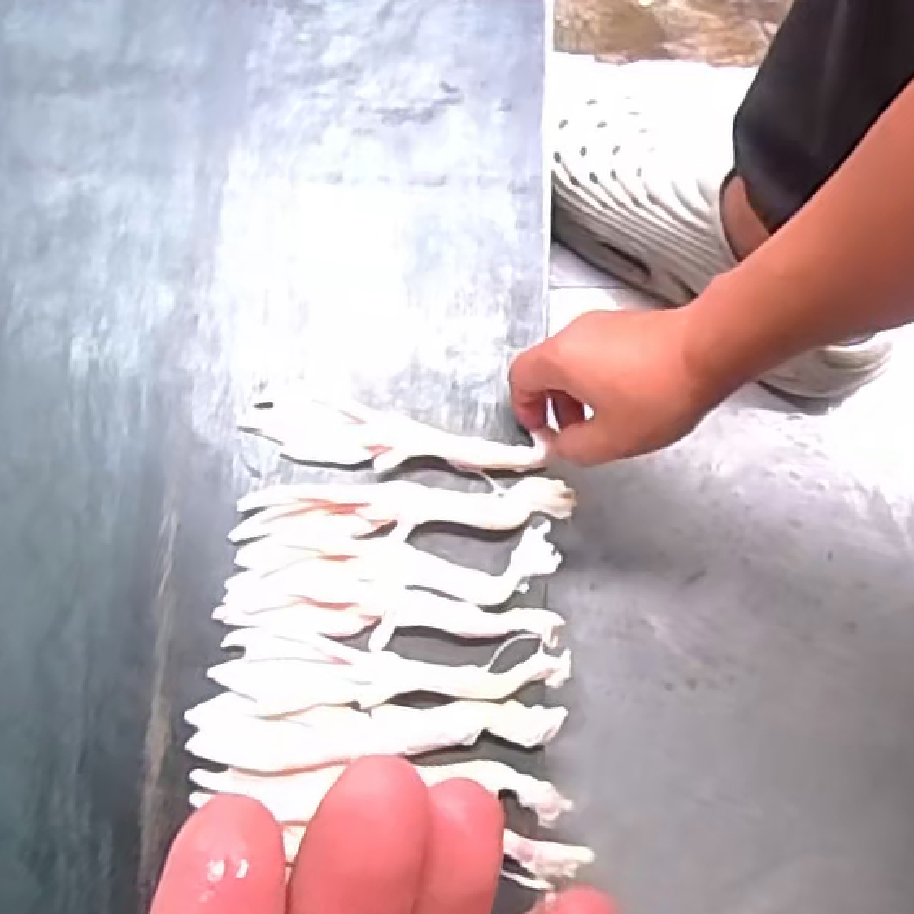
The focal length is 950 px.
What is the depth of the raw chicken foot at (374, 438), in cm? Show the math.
Opposite edges: (240, 416), (543, 466)
Actual size ≈ 17.7 cm
Apparent size = √((543 − 240)² + (466 − 416)²) = 307 px
Distance from the camera = focal length × actual size / apparent size = 950 × 17.7 / 307 = 54.8 cm
